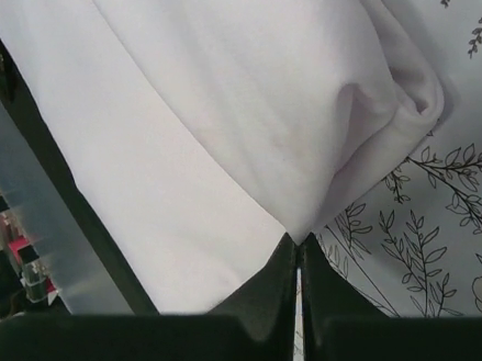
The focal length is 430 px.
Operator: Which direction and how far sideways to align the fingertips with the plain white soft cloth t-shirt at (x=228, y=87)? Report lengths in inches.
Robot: Estimate: 0.8 inches left.
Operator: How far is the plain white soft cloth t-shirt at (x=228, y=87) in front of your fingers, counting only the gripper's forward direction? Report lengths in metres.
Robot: About 0.025 metres.
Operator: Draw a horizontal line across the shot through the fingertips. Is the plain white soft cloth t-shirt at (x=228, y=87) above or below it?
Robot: The plain white soft cloth t-shirt at (x=228, y=87) appears above the fingertips in the shot.
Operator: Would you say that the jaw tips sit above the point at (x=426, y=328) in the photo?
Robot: Yes.
